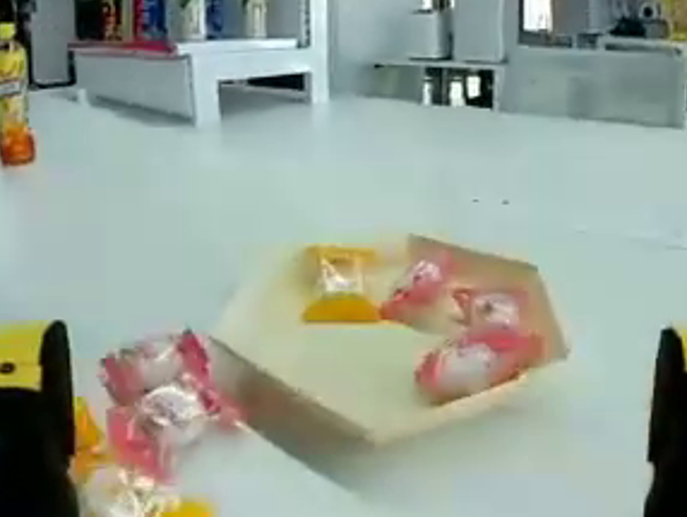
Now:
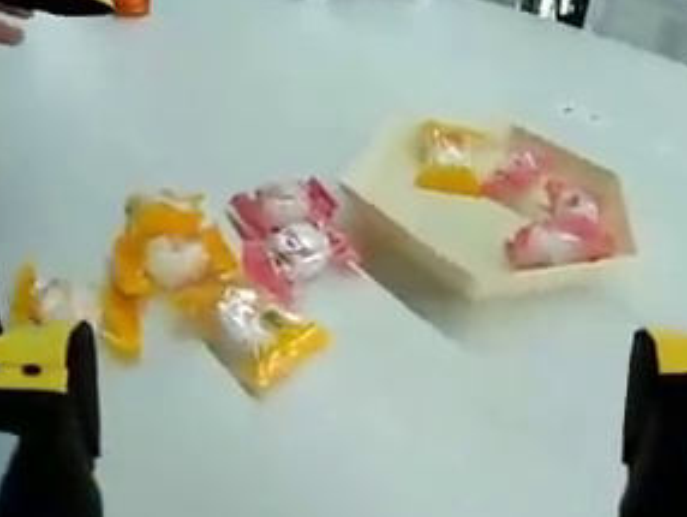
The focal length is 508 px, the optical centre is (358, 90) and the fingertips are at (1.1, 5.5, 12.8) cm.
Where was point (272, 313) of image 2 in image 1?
[144, 488]
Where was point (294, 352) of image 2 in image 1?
out of view
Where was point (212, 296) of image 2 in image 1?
[82, 471]
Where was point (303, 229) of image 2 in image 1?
[172, 391]
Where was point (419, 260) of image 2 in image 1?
[309, 411]
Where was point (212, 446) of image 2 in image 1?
out of view
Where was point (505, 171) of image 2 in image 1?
[404, 289]
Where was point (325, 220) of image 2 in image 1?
[200, 376]
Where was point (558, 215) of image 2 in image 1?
[472, 326]
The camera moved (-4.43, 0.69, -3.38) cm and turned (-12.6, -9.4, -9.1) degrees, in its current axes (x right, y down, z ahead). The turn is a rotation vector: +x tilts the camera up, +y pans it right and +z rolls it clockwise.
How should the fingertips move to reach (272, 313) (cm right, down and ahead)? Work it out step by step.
In image 1: (144, 488)
Lens distortion: too large to triangulate
Depth by eye ≈ 22.6 cm
Right of the camera ≈ -4.2 cm
Down from the camera ≈ 10.7 cm
From the fingertips = (right, down, depth) − fingertips = (-4.2, 10.7, 22.6) − (1.1, 5.5, 12.8) = (-5.3, 5.2, 9.8) cm
Between the fingers? no
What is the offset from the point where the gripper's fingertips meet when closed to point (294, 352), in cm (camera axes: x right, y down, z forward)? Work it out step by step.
In image 1: out of view, so can't triangulate
Depth by eye ≈ 21.3 cm
Right of the camera ≈ -3.0 cm
Down from the camera ≈ 12.2 cm
From the fingertips = (right, down, depth) − fingertips = (-3.0, 12.2, 21.3) − (1.1, 5.5, 12.8) = (-4.1, 6.7, 8.5) cm
Between the fingers? no
